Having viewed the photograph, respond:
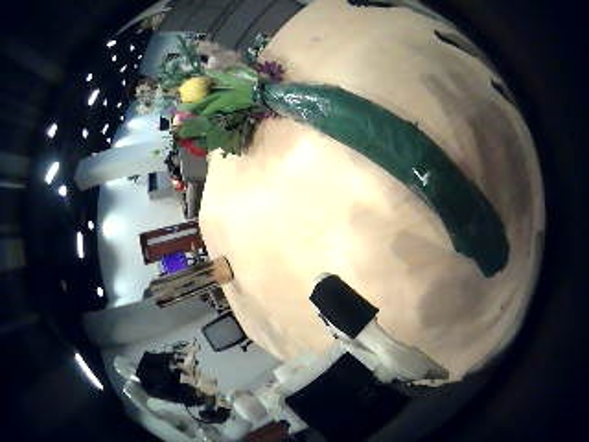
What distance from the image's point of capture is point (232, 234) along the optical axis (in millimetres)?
374

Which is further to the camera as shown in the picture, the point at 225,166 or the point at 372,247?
the point at 225,166

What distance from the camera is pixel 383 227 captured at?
4.55 inches

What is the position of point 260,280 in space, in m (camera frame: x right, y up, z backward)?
(-0.071, -0.151, -0.313)

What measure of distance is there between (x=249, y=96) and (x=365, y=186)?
0.16 meters

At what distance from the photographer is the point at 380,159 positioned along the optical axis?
77 millimetres

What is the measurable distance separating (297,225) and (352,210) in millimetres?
82

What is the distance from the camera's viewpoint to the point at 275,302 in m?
0.29

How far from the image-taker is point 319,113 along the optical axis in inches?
3.45

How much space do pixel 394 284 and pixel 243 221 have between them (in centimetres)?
29.4

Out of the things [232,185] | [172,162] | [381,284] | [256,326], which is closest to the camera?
[381,284]

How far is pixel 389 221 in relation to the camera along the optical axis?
4.37 inches

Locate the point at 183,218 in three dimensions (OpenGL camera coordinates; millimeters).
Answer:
(-3250, -14, -3590)

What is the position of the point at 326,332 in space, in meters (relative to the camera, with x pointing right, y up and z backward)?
(0.063, -0.197, -0.192)

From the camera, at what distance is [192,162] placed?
235.2cm

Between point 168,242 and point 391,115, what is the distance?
4801 millimetres

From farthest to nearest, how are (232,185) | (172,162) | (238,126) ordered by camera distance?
(172,162) > (232,185) > (238,126)

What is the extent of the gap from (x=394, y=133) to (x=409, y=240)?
9.1 cm

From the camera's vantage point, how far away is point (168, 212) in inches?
131.09

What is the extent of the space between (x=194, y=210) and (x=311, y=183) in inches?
154.68

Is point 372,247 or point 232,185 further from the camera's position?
point 232,185

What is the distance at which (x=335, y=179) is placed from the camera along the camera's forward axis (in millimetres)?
141
